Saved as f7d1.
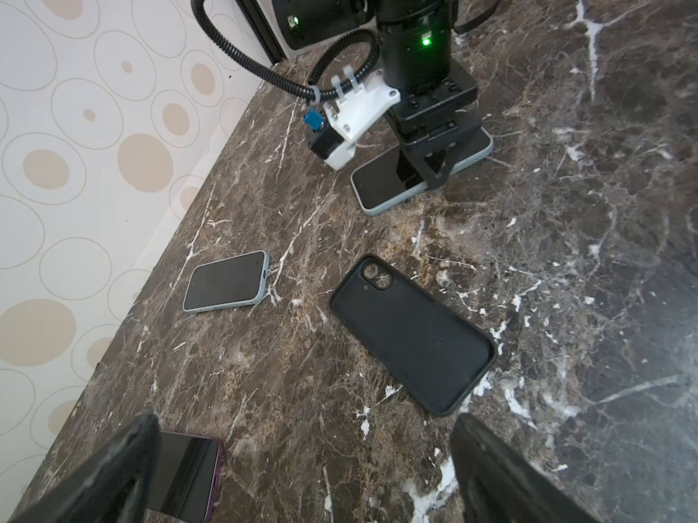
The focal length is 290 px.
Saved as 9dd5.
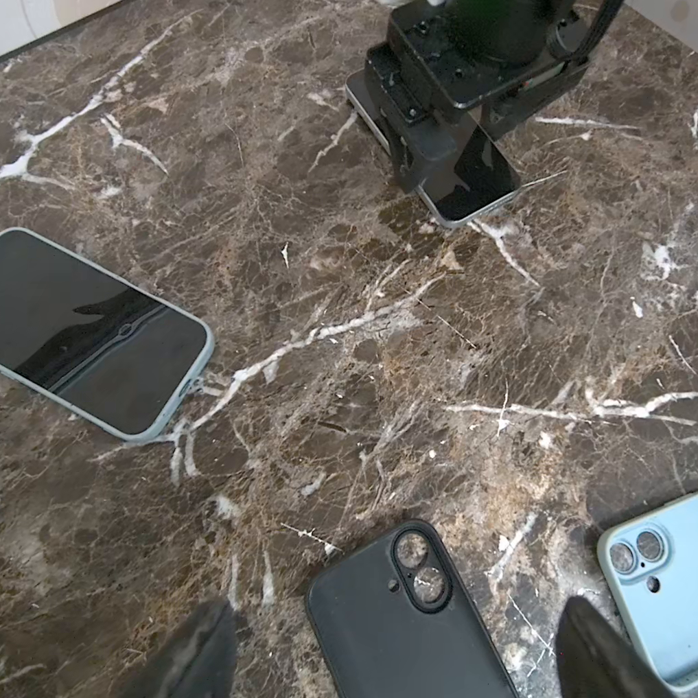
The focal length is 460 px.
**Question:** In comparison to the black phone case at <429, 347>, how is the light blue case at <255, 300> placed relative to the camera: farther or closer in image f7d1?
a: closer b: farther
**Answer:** b

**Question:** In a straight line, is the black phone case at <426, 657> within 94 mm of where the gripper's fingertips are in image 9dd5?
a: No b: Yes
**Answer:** a

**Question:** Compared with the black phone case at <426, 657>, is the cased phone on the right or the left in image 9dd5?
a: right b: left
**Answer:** b

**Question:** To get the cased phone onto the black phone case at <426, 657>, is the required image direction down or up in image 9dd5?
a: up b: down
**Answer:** b

